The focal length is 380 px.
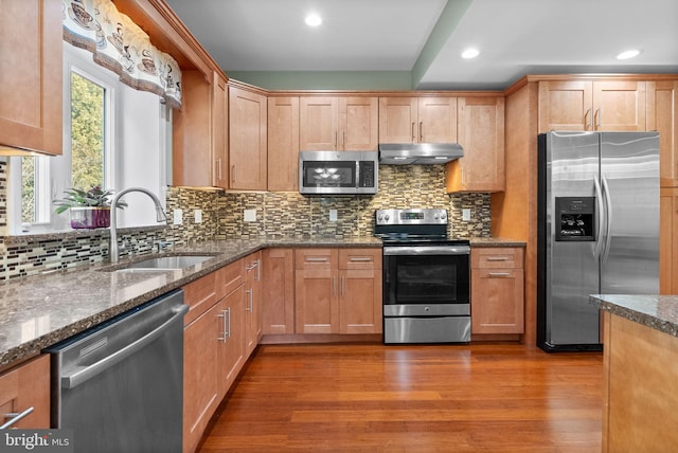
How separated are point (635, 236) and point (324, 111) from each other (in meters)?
2.78

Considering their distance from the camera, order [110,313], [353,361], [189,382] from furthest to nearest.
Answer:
[353,361] → [189,382] → [110,313]

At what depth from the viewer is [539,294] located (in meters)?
3.13

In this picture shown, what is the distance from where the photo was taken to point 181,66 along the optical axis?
9.09 feet

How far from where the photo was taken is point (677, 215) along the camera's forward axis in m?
3.17

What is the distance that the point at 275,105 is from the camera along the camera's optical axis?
3529mm

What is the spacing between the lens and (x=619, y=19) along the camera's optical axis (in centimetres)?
233

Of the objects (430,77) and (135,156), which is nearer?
(135,156)

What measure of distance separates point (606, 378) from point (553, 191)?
2073 millimetres

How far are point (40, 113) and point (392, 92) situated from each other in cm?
290

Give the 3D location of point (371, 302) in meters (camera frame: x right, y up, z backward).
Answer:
(0.28, -0.65, -3.24)

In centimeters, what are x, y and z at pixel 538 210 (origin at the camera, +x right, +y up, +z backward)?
(166, 14, -313)

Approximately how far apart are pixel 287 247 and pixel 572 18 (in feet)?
8.34

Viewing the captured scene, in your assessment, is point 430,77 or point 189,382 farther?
point 430,77

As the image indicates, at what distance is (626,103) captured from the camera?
3172 mm

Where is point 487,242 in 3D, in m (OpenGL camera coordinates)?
(1.28, -0.14, -3.24)

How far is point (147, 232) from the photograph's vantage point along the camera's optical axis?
248cm

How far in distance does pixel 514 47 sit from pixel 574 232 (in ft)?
4.94

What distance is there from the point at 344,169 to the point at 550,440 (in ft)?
8.00

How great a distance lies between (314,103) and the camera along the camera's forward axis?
352 cm

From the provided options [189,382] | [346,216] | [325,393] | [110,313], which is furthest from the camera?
[346,216]

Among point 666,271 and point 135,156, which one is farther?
point 666,271

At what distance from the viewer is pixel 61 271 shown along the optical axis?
1695 millimetres
